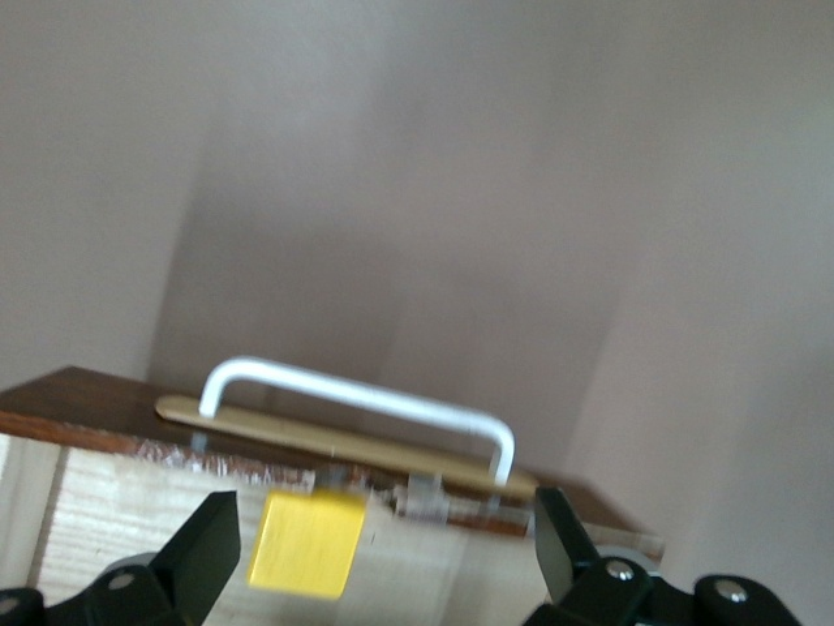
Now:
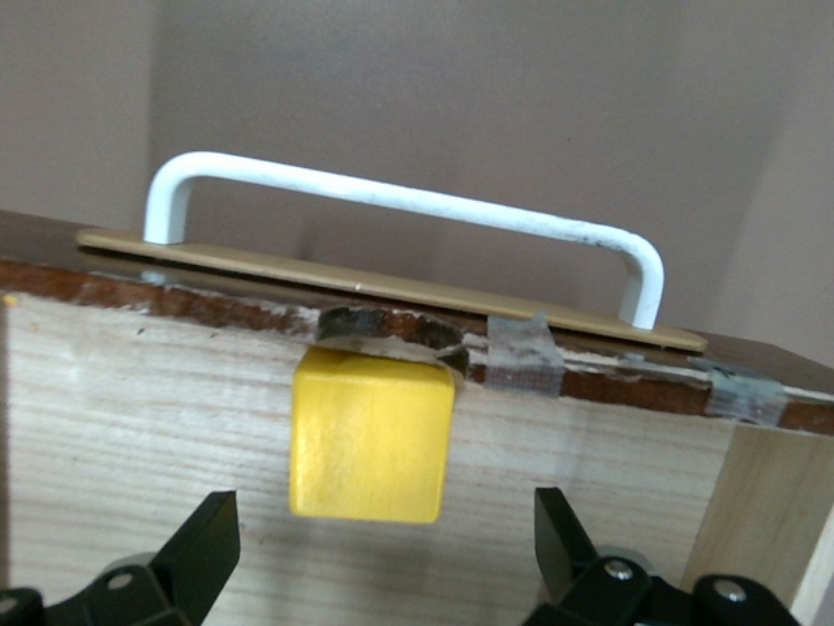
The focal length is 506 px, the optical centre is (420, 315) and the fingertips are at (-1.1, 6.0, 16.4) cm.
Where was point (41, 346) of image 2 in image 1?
[91, 465]
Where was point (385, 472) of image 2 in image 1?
[313, 561]
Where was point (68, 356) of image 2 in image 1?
[110, 474]
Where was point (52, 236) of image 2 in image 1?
[144, 408]
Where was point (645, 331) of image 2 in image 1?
[501, 484]
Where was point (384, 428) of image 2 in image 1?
[319, 532]
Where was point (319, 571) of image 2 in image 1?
out of view
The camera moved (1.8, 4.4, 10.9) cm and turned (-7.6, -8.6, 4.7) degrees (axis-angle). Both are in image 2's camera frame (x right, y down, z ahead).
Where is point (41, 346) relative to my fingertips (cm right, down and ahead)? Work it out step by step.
In image 1: (91, 465)
Lens distortion: small
Without the rotation = (91, 465) rotated by (7.6, 8.6, -4.7) degrees = (207, 406)
Disparity in x = 207 − 41 = 166 px
Pixels from centre = 207 − 420 = -213 px
Depth = (focal length × move right − pixels from centre × move ahead) / disparity = (506 × 1.8 − (-213) × 10.9) / 166 = (910.8 − (-2321.7)) / 166 = 3232.5 / 166 = 19.5 cm
Right of the camera ≈ -14.8 cm
Down from the camera ≈ 1.2 cm
Offset = (right, down, depth) − fingertips = (-14.8, 1.2, 19.5) − (-1.1, 6.0, 16.4) = (-13.7, -4.8, 3.1) cm
Between the fingers? no
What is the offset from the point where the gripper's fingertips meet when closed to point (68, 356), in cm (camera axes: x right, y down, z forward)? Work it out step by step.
In image 1: (110, 474)
Lens distortion: small
Without the rotation = (110, 474) rotated by (7.6, 8.6, -4.7) degrees = (224, 413)
Disparity in x = 224 − 68 = 156 px
Pixels from centre = 224 − 420 = -196 px
Depth = (focal length × move right − pixels from centre × move ahead) / disparity = (506 × 1.8 − (-196) × 10.9) / 156 = (910.8 − (-2136.4)) / 156 = 3047.2 / 156 = 19.5 cm
Right of the camera ≈ -13.7 cm
Down from the camera ≈ 1.6 cm
Offset = (right, down, depth) − fingertips = (-13.7, 1.6, 19.5) − (-1.1, 6.0, 16.4) = (-12.6, -4.4, 3.1) cm
Between the fingers? no
